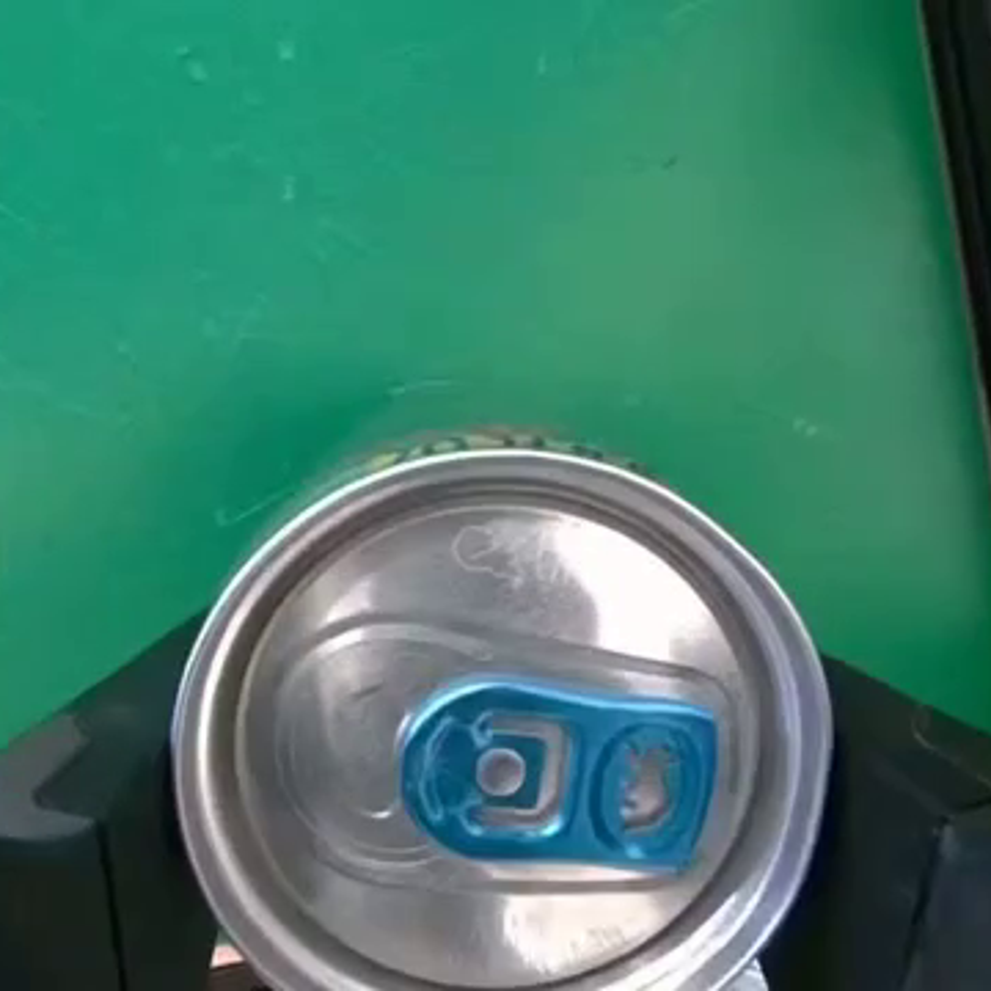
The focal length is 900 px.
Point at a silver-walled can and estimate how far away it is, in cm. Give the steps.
Location: (505, 719)
Opposite edges: (177, 711), (827, 711)
Apparent size = 827 - 177 = 650 px
Physical size ≈ 5.1 cm
Depth = focal length * physical size / apparent size = 900 * 5.1 / 650 = 7.1 cm
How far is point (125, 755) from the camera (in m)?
0.067
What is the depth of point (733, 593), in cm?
7.1
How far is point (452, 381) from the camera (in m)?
0.209
